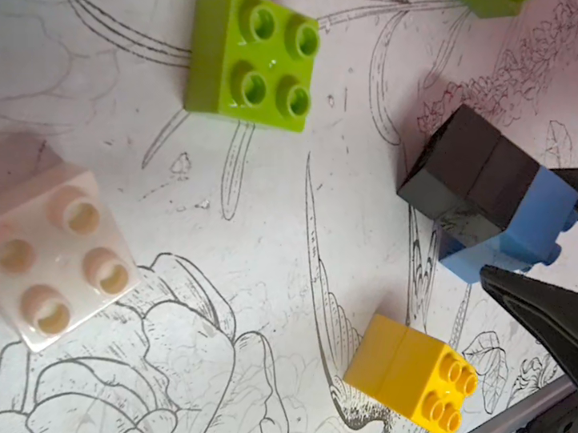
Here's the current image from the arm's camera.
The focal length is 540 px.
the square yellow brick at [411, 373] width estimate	3.1 cm.
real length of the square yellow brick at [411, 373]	4.8 cm.
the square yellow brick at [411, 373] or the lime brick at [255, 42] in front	The lime brick.
